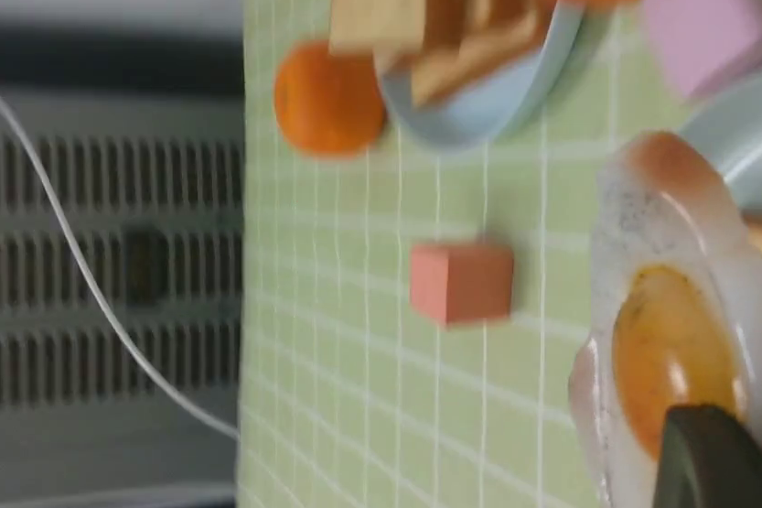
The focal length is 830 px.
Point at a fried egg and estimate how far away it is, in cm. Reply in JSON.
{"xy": [683, 306], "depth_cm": 11.4}
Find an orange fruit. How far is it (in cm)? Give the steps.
Location: (323, 102)
Opposite edges: (326, 41), (334, 156)
Span in the image = √((334 − 326)² + (156 − 41)²) = 115 px
True span ≈ 6.6 cm
Depth = focal length × true span / span in the image = 830 × 6.6 / 115 = 47.6 cm
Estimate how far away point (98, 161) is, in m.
0.912
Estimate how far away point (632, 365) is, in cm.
12.6
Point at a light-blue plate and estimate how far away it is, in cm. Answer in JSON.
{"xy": [474, 109], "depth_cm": 39.9}
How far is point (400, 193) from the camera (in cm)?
48.6
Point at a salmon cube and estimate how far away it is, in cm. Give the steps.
Location: (460, 280)
Opposite edges: (410, 285), (514, 273)
Span in the image = √((514 − 410)² + (285 − 273)²) = 105 px
True span ≈ 5.0 cm
Depth = focal length × true span / span in the image = 830 × 5.0 / 105 = 39.5 cm
